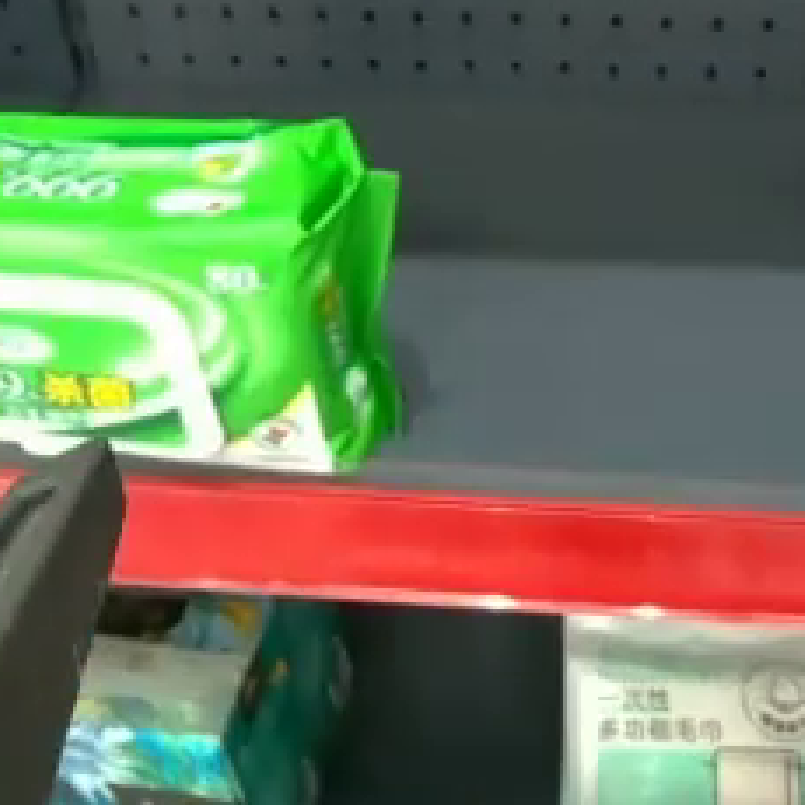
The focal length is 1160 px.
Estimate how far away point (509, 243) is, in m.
0.490
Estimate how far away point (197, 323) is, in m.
0.329
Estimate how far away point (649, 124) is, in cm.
56.2
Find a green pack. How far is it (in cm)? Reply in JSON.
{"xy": [50, 285], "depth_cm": 32.4}
